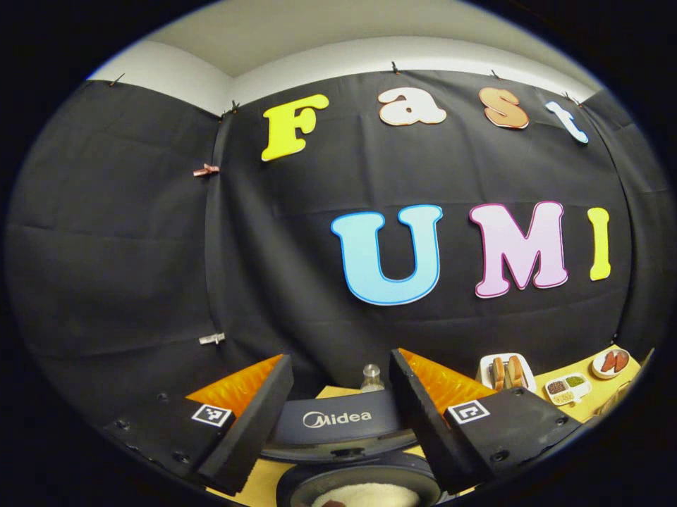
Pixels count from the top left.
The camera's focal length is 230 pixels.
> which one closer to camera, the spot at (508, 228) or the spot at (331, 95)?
the spot at (508, 228)
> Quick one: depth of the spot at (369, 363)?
0.608 m
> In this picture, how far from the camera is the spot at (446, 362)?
0.543 m
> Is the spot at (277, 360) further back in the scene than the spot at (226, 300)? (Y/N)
N
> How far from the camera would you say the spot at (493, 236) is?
0.528 m
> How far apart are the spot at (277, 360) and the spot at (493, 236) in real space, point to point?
0.639 m
